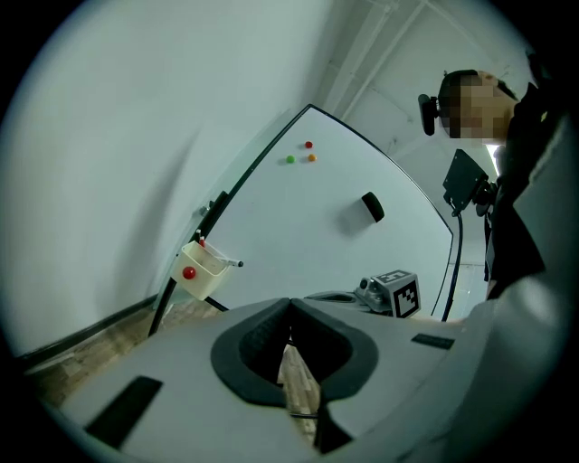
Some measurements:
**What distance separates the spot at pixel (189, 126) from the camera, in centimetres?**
43.1 cm

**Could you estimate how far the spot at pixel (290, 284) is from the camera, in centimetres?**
39.6 cm

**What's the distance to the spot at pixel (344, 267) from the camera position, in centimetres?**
42.1 cm

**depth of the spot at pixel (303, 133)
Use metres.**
0.452 m

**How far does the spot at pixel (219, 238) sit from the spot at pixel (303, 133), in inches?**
18.8 in

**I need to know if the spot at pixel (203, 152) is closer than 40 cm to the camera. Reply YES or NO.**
NO

